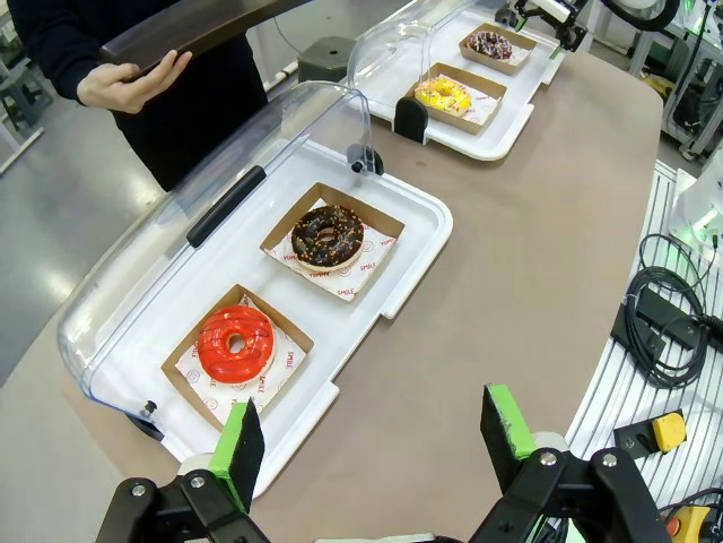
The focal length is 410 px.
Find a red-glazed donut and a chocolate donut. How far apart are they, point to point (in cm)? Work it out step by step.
Red-glazed donut: pixel (227, 367), depth ~ 43.7 cm
Chocolate donut: pixel (328, 238), depth ~ 51.6 cm
Gap across the image ~ 18.6 cm
Depth gap = 51.6 - 43.7 = 7.9 cm
Total distance = sqrt(gap across the image**2 + depth gap**2) = sqrt(18.6**2 + 7.9**2) = 20.2 cm
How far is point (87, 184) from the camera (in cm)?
190.9
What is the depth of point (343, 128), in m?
0.45
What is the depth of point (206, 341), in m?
0.45
